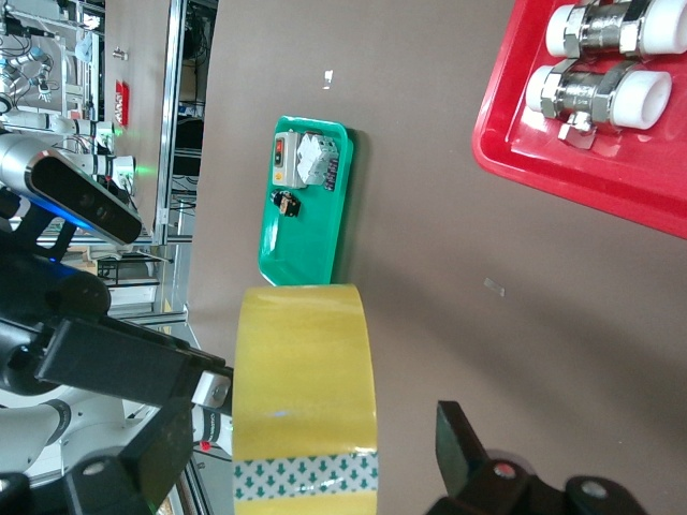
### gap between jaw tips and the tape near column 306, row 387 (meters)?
0.012

